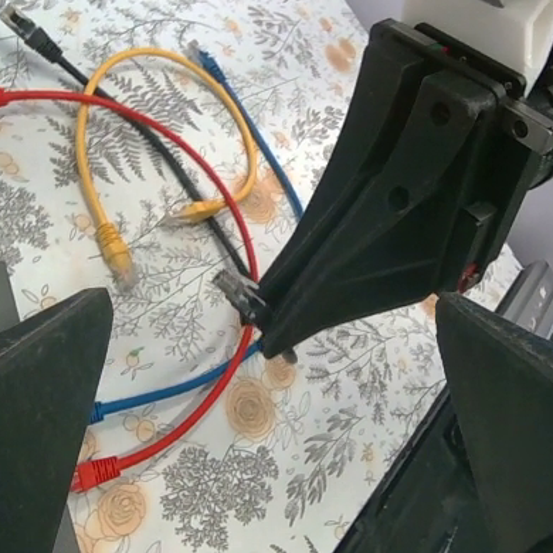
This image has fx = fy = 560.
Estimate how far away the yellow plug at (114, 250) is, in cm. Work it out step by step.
Real size ~ 4.4 cm
Edges: (101, 224), (133, 286)
Size in pixels = sqrt((133 - 101)**2 + (286 - 224)**2) = 70 px
Depth = focal length * real size / size in pixels = 560 * 4.4 / 70 = 35.2 cm
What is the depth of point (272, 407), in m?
0.384
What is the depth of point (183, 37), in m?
0.499
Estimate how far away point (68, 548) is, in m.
0.249
